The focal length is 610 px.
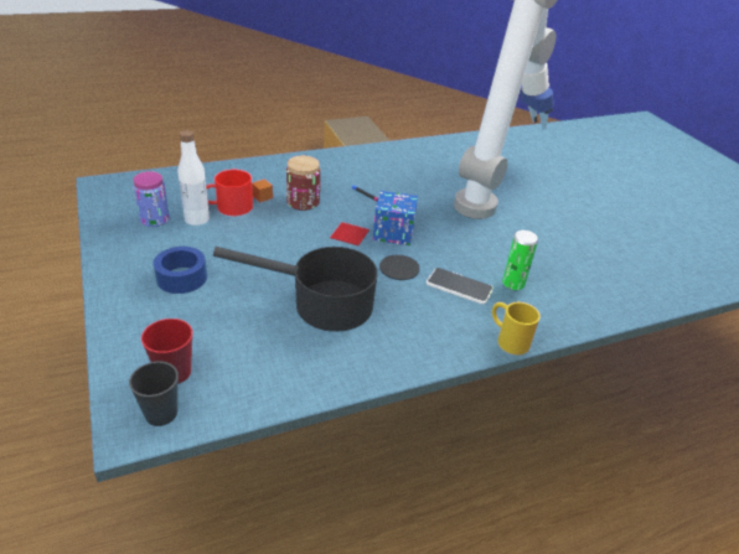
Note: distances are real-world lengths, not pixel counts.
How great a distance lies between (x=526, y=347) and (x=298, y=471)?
81.4 centimetres

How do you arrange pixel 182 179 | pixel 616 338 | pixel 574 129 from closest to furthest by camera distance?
pixel 616 338, pixel 182 179, pixel 574 129

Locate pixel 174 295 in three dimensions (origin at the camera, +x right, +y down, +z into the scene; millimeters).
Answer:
(-416, 40, 1304)

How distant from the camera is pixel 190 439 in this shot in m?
1.023

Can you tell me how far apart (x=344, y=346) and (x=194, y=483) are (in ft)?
2.445

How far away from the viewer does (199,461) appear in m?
1.717

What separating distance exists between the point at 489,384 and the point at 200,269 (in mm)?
1103

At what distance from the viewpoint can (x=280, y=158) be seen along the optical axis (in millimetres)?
1820

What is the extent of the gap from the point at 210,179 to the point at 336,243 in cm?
45.4

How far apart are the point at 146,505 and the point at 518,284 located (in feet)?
3.642

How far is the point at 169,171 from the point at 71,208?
1.199 meters

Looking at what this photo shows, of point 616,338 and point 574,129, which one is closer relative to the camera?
point 616,338

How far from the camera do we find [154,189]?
4.716 feet

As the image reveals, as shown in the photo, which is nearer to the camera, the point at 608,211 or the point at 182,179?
the point at 182,179

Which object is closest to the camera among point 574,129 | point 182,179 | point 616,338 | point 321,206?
point 616,338

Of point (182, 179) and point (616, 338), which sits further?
point (182, 179)

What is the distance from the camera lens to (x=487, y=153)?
5.052ft

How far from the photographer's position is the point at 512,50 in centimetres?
141.8

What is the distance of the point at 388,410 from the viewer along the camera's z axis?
190.6 cm

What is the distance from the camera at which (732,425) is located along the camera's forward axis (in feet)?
6.415

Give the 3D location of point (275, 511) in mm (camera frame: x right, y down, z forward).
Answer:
(-247, 618, 1616)

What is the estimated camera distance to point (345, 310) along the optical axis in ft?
3.992

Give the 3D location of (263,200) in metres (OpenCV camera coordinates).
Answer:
(-0.280, -0.203, 1.619)
